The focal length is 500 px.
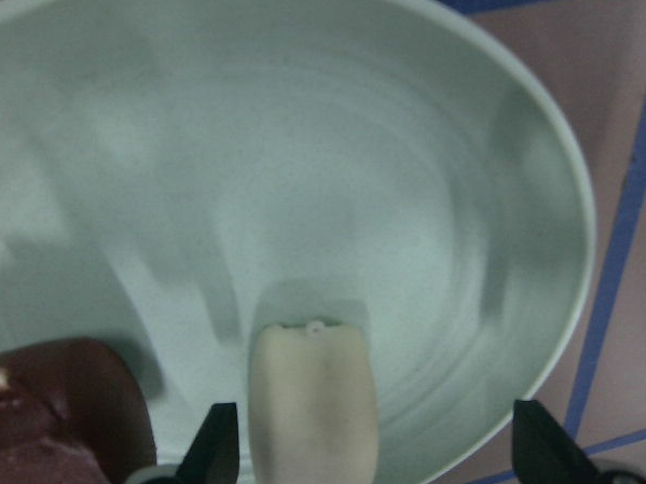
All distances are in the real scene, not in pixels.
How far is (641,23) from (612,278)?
97 millimetres

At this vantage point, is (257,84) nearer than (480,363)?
Yes

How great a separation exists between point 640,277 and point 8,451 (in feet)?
0.700

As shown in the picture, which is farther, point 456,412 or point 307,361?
point 456,412

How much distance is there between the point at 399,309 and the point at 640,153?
0.306 ft

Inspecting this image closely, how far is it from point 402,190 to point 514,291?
0.180ft

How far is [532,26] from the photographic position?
127 millimetres

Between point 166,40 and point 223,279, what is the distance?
70 millimetres

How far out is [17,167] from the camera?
0.383ft

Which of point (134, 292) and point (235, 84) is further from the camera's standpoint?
point (134, 292)

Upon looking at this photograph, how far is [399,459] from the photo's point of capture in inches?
7.82

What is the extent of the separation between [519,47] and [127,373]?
14.3 centimetres

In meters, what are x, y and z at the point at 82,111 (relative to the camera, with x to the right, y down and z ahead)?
(-0.054, -0.029, 0.113)

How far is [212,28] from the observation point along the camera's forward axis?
103 millimetres

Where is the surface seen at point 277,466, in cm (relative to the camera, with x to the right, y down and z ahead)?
(-1.3, 6.6, 14.7)

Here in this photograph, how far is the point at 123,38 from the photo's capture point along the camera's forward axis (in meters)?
0.100

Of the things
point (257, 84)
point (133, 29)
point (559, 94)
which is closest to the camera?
point (133, 29)

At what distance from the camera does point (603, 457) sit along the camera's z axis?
27.2cm

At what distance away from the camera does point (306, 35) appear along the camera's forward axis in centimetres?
10.8

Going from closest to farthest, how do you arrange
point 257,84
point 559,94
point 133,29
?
point 133,29
point 257,84
point 559,94

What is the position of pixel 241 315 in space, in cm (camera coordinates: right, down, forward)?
(-2.6, 2.3, 15.9)

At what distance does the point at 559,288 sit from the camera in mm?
153

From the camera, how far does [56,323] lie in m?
0.145
